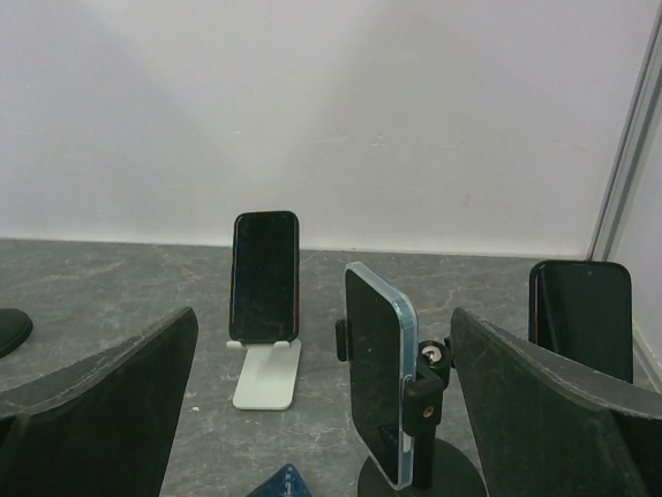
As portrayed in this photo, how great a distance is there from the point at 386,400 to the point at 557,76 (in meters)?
0.549

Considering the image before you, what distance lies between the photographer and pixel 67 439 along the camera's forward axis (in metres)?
0.075

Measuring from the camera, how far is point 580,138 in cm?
65.8

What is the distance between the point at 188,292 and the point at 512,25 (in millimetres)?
592

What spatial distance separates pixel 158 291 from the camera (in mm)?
695

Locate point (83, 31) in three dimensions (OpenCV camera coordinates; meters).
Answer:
(-0.379, -0.332, 0.686)

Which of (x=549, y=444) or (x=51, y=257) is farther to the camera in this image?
(x=51, y=257)

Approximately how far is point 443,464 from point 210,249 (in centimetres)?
53.9

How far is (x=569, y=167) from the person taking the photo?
0.681 m

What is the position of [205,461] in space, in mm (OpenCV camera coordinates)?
(-124, 211, 438)

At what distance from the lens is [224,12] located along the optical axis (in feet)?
2.111

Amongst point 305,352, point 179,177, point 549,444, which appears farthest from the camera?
point 179,177

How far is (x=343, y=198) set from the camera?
0.762 m

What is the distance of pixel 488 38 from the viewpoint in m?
0.612

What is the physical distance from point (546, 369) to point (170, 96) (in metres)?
0.745

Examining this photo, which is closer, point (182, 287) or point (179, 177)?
point (182, 287)

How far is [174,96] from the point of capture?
71.7cm

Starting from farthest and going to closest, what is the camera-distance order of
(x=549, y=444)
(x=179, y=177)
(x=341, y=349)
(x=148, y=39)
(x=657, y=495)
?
(x=179, y=177) → (x=148, y=39) → (x=341, y=349) → (x=549, y=444) → (x=657, y=495)

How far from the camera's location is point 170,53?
684 mm

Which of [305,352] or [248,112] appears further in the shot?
[248,112]

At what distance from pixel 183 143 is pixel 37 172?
1.011 ft

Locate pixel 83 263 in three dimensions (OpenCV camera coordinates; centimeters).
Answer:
(-43.3, 2.6, 78.1)

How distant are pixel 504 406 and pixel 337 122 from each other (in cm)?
63.9
